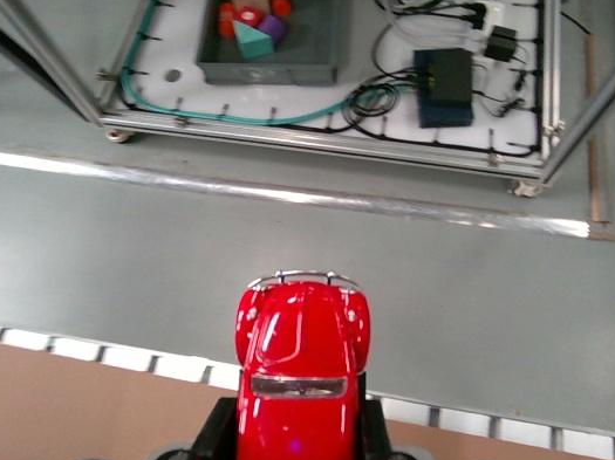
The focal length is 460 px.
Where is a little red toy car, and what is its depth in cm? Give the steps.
Position in the image: (302, 322)
Opposite edges: (237, 403), (359, 410)
Size in the image = sqrt((359 - 237)**2 + (410 - 403)**2) = 122 px
Real size ~ 3.7 cm
Depth = focal length * real size / size in the image = 460 * 3.7 / 122 = 14.0 cm
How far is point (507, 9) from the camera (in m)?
1.250
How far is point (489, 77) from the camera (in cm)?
117.3
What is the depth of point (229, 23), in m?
1.214
